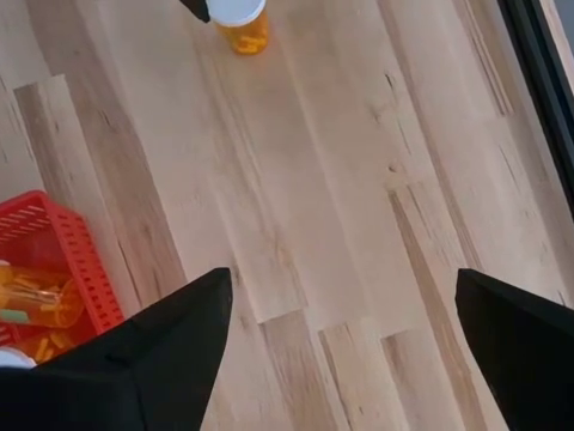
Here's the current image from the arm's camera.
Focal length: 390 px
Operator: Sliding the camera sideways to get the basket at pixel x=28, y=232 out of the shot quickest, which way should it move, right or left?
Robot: right
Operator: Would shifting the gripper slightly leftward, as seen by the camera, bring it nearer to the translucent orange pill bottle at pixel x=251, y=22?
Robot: yes
